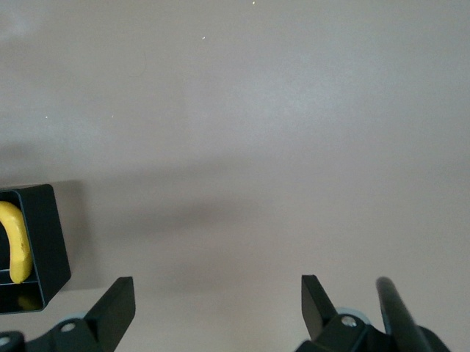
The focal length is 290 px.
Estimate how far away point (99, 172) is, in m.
0.591
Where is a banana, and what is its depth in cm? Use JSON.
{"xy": [12, 220], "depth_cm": 52.7}
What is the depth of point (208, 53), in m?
0.546
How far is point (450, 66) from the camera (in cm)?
53.7
